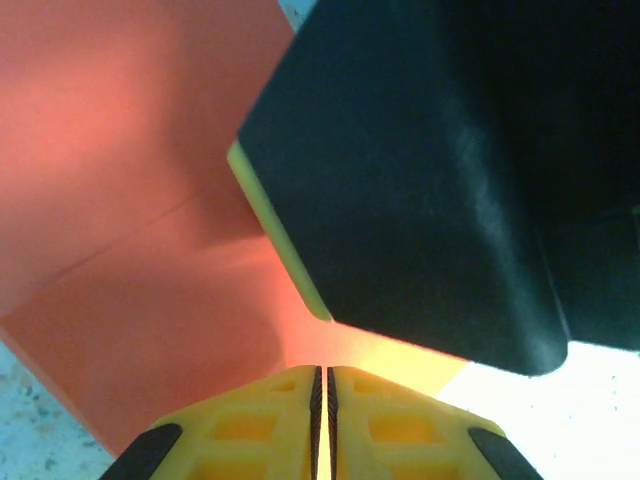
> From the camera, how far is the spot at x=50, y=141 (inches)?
The camera is 3.3in from the spot at x=50, y=141.
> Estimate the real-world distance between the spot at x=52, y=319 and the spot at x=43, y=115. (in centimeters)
Close to 4.4cm.
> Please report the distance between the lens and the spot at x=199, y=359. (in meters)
Around 0.097m.
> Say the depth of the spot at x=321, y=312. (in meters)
0.070m.
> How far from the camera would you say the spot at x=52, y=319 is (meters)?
Its depth is about 0.085m.
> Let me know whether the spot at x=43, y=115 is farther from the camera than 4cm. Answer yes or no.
Yes
